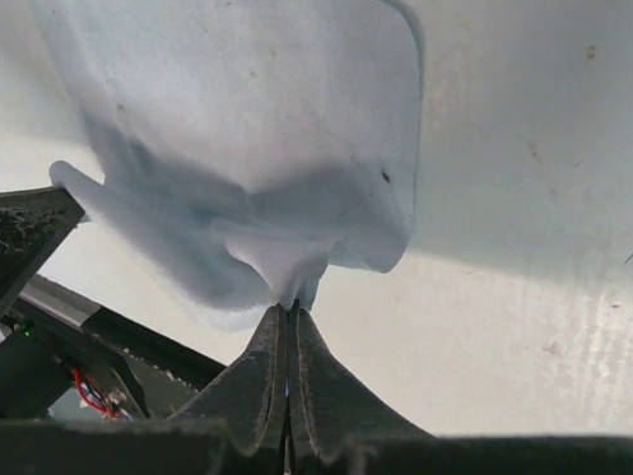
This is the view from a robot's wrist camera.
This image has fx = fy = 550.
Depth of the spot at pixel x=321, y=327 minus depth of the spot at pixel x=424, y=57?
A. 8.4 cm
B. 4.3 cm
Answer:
A.
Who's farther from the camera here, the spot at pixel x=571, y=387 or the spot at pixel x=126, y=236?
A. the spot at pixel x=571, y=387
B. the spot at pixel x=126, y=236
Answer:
B.
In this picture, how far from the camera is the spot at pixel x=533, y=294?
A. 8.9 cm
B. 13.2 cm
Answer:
B.
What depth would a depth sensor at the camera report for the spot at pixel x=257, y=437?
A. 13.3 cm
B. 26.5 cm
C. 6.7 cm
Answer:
C.
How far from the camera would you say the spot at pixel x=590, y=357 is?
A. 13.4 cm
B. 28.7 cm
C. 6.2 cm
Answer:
A.
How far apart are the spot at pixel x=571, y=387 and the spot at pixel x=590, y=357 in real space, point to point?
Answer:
1.4 cm
